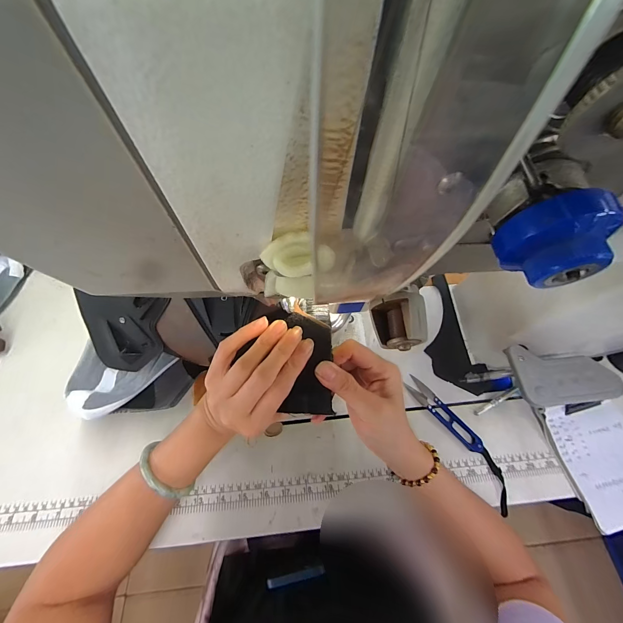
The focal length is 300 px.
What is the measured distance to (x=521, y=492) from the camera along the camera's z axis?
359 millimetres

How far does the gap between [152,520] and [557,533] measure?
152.5 cm

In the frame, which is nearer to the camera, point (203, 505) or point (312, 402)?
point (312, 402)

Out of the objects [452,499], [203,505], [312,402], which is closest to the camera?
[312,402]

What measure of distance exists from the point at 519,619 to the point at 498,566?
0.047m

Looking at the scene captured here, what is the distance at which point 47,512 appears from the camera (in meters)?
0.348

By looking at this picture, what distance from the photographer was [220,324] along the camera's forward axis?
255 millimetres

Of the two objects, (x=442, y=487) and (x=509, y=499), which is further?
(x=509, y=499)

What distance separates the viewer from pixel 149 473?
0.278 metres

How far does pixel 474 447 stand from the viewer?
15.03 inches

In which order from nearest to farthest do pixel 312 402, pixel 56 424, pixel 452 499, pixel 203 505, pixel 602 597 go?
pixel 312 402, pixel 452 499, pixel 203 505, pixel 56 424, pixel 602 597

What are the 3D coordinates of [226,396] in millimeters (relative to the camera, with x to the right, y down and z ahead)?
(-66, 66, 228)

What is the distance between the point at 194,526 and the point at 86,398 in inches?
7.44

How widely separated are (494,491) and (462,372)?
0.485 ft

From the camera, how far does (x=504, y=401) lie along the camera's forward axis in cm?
40.9

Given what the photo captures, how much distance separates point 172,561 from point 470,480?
3.771ft

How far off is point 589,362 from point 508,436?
0.443ft

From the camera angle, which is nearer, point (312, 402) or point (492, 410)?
point (312, 402)

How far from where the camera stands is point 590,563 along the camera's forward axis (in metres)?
1.081

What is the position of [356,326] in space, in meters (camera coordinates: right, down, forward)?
(0.067, 0.023, 0.442)

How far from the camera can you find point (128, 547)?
0.276 meters

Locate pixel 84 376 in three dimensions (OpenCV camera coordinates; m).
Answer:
(-0.275, 0.079, 0.359)

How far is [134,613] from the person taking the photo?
94.0 cm
